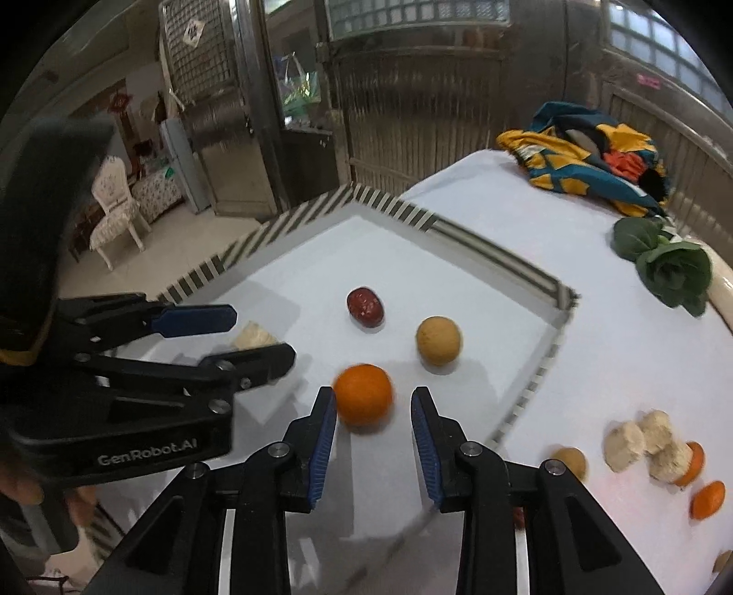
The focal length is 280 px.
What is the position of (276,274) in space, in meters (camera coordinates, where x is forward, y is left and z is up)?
(0.226, 0.078, 0.042)

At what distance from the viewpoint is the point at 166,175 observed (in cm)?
204.0

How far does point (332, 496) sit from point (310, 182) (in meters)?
1.711

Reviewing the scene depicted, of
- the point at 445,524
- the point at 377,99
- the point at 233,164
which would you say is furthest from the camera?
the point at 233,164

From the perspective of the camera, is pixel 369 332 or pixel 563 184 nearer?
pixel 369 332

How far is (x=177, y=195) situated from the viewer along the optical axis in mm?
2272

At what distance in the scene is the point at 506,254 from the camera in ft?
0.579

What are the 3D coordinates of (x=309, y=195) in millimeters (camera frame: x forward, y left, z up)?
(1643, 385, 829)

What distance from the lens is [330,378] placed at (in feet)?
0.538

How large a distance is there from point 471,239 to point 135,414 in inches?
8.54

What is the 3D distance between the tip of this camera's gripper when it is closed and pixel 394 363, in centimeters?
4.2

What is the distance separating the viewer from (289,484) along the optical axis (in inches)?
2.64

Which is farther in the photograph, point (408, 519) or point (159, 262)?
point (159, 262)

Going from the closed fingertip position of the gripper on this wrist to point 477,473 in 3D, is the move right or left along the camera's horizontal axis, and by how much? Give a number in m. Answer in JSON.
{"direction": "right", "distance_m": 0.028}

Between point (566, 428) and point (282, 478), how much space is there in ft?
0.503

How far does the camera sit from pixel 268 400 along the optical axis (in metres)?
0.157

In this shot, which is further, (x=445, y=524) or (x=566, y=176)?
(x=566, y=176)

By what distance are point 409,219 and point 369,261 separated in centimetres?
5.2

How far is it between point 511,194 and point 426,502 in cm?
34.6

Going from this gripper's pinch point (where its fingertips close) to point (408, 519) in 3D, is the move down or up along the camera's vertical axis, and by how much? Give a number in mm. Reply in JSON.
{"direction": "down", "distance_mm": 57}

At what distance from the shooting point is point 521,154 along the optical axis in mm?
309

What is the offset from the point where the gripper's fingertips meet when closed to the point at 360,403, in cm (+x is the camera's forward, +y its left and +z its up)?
(0.1, 0.5, -0.1)

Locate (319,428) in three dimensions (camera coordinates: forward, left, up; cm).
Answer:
(9.1, 1.7, -3.5)

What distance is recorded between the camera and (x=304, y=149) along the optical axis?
1.333 metres

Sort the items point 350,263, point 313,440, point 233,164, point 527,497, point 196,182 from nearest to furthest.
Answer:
point 527,497 < point 313,440 < point 350,263 < point 233,164 < point 196,182

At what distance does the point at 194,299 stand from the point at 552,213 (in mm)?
388

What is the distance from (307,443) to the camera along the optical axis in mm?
83
